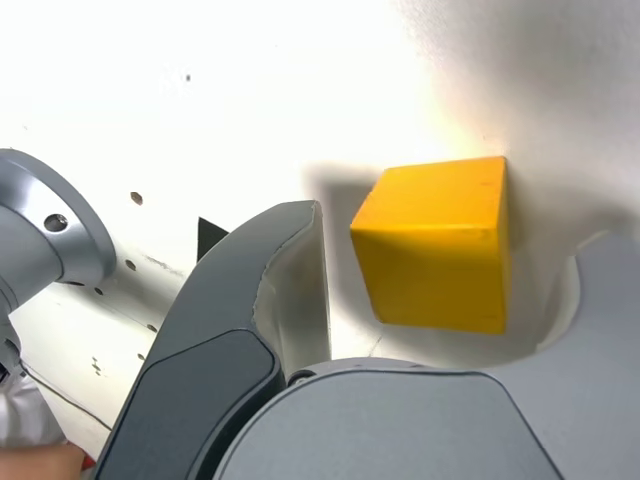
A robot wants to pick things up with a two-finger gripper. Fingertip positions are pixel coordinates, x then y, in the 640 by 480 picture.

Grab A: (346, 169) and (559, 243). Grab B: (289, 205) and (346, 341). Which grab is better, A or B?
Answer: A

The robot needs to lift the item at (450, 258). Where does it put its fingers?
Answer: [[341, 239], [585, 237]]

